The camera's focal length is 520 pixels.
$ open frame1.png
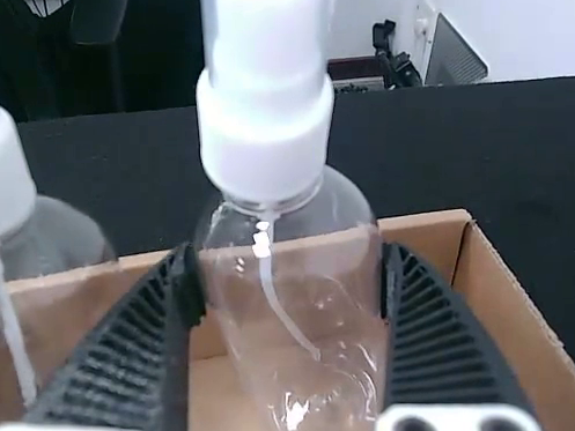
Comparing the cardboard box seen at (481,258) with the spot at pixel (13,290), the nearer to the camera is the spot at pixel (13,290).
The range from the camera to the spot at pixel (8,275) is 10.3 centimetres.
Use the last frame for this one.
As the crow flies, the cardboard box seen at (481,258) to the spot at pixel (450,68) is 123.1 centimetres.
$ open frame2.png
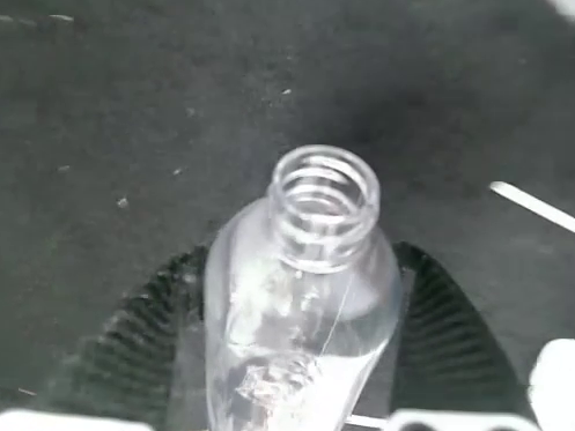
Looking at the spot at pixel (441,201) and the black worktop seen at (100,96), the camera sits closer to the black worktop seen at (100,96).
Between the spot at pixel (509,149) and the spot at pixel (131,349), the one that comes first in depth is the spot at pixel (131,349).
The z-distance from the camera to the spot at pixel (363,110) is 12.7 centimetres.
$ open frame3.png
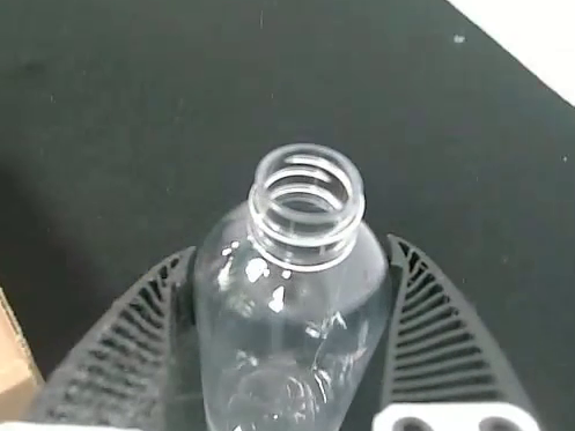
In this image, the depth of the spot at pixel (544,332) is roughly 26.1 centimetres.
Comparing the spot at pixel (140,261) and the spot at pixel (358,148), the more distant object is the spot at pixel (358,148).
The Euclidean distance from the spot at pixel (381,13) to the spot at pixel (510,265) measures 21.6 centimetres.
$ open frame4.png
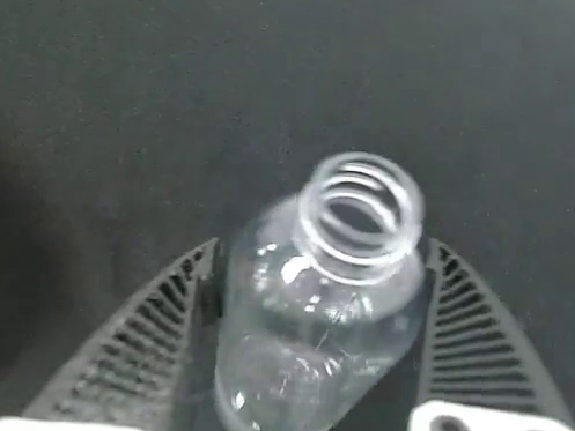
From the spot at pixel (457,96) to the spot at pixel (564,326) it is 11.0 centimetres.
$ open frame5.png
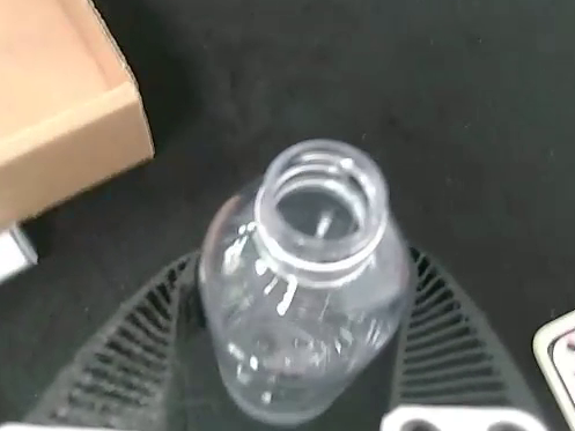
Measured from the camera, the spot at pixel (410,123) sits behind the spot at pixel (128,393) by 15.5 centimetres.
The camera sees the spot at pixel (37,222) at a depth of 21.7 centimetres.
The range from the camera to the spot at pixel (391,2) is 26.0 centimetres.
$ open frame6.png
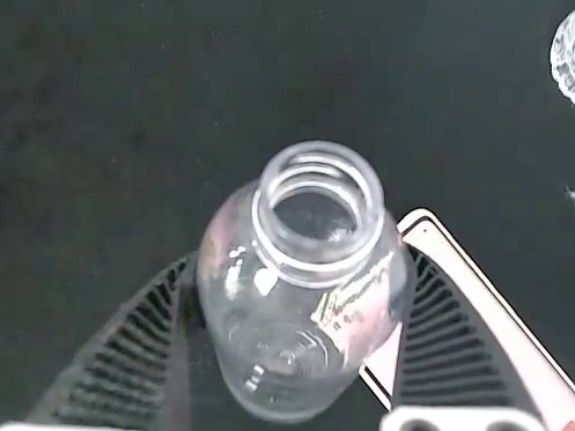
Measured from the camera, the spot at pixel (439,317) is 10.8 centimetres away.
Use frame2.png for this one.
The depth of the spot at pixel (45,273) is 17.7 centimetres.
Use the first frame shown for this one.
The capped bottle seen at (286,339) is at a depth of 12.3 centimetres.
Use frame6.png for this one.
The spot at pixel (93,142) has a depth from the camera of 24.0 centimetres.
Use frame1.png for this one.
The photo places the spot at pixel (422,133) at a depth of 28.5 centimetres.
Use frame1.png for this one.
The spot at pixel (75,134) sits 29.7 centimetres from the camera.
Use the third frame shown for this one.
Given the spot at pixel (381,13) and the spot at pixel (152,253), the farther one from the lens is the spot at pixel (381,13).
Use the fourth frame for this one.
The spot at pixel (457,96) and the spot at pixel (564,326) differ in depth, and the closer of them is the spot at pixel (564,326).
